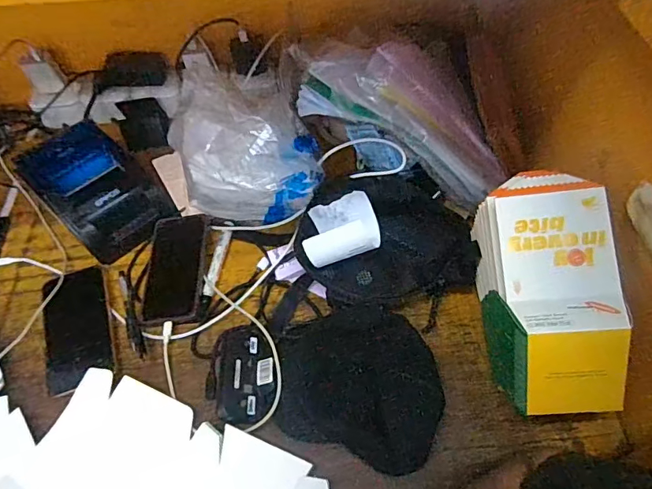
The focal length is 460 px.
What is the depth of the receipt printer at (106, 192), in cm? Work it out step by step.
Endpoints: (49, 137), (146, 241)
Actual span ≈ 20.0 cm
Span in pixels = √((146 - 49)² + (241 - 137)²) = 142 px
Depth = focal length × actual span / span in pixels = 460 × 20.0 / 142 = 64.8 cm
